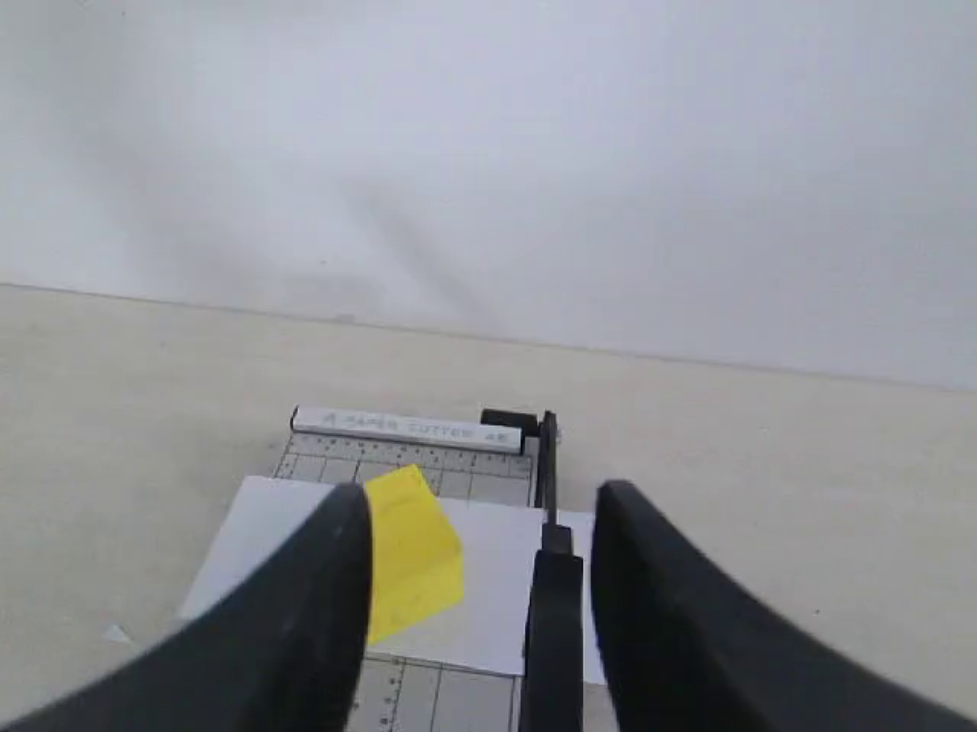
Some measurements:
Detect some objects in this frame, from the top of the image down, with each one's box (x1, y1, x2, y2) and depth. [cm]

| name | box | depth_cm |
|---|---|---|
| yellow block | [365, 465, 464, 644] | 39.0 |
| white paper sheet | [180, 477, 606, 685] | 42.4 |

